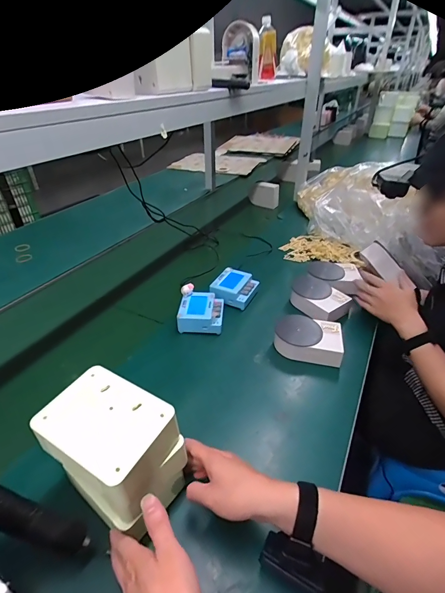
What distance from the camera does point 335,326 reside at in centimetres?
68.6

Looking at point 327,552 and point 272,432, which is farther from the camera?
point 272,432

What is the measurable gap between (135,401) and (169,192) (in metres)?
1.345

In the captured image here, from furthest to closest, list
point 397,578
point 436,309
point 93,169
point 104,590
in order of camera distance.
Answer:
1. point 93,169
2. point 436,309
3. point 104,590
4. point 397,578

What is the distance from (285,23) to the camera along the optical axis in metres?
1.450

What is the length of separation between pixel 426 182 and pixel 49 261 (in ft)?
3.536

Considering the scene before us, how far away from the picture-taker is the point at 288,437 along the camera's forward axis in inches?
21.55

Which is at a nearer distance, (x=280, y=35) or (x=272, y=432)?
(x=272, y=432)

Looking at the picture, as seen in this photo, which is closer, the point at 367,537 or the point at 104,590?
the point at 367,537

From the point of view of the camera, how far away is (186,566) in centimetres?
29.3

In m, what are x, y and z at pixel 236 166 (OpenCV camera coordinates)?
(0.082, -0.737, 1.835)

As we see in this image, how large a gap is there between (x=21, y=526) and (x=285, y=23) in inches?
75.13

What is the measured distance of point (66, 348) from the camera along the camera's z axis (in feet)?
2.213

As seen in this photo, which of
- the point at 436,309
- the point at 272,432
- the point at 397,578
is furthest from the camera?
the point at 436,309

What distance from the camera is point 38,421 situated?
369 millimetres

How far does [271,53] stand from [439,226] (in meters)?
0.946

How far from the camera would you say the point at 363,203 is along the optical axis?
42.52 inches

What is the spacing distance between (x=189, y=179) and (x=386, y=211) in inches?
39.40

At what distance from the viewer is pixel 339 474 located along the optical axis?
1.539 ft

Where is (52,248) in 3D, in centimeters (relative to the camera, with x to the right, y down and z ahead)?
(-57.0, -16.1, 108.3)

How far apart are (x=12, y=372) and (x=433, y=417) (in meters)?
0.858

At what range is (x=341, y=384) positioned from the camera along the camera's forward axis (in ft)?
2.072

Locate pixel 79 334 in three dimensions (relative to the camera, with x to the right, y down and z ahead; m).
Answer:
(-0.317, 0.083, 0.714)
